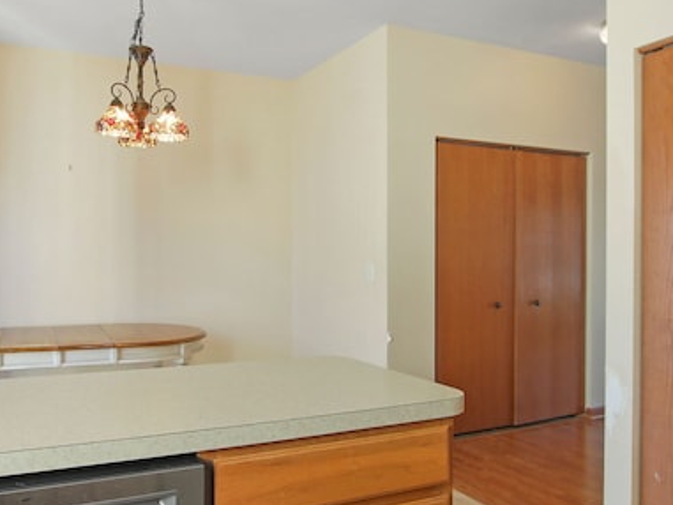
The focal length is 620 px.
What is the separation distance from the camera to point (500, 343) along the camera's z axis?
13.8ft

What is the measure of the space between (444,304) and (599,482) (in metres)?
1.30

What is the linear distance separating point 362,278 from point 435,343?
608mm

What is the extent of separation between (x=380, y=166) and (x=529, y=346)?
1.69 meters

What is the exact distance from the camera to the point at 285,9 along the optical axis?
3.43 meters

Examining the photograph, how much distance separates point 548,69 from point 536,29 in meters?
0.59

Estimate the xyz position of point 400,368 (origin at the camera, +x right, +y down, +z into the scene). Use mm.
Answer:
(377, 698, 3737)

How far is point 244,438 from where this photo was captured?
3.84ft

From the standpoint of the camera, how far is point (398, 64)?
3715 mm

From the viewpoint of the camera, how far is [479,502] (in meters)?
3.03

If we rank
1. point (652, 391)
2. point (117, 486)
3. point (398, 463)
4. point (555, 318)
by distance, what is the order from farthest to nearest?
point (555, 318)
point (652, 391)
point (398, 463)
point (117, 486)

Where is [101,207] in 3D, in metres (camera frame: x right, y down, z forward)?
(-1.61, -0.31, 4.13)

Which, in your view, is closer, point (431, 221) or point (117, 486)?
point (117, 486)

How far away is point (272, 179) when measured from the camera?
475 cm

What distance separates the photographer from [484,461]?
3.61 m

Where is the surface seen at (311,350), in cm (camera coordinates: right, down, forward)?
(-19, 73, 456)

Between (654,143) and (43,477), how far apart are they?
7.23 feet

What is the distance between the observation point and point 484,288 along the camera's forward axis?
414 centimetres

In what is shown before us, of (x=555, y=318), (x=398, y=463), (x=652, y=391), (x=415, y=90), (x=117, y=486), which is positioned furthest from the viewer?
(x=555, y=318)

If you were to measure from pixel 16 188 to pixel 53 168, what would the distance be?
0.87ft

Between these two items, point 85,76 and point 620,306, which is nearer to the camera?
point 620,306

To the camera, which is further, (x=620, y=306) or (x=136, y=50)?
(x=136, y=50)

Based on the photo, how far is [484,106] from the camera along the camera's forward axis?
4.07 meters
